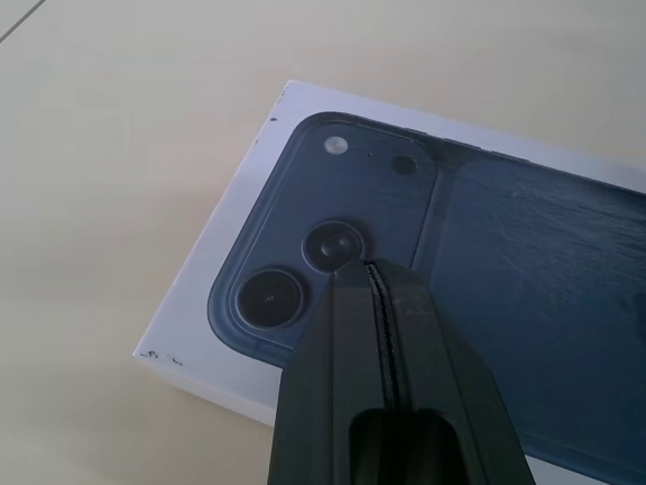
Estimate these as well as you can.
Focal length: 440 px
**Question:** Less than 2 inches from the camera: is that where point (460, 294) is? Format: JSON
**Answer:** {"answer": false}

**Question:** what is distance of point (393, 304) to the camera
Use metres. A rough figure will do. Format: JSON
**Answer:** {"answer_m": 0.07}

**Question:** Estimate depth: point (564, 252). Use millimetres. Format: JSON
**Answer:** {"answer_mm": 112}

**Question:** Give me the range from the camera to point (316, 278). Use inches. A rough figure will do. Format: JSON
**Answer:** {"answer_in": 4}

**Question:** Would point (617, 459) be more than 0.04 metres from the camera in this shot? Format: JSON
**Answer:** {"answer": true}

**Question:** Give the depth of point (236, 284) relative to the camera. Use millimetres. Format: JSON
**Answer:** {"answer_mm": 104}

